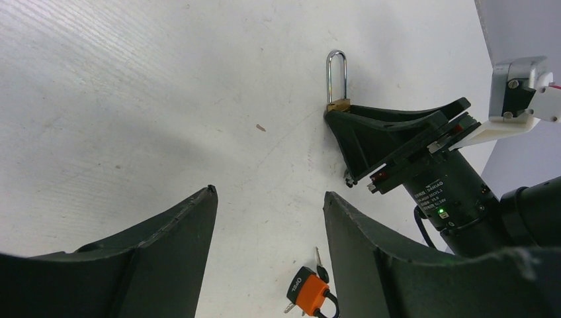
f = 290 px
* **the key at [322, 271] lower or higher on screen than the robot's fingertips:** lower
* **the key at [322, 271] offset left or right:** 64 millimeters right
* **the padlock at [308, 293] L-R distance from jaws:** 41 millimeters right
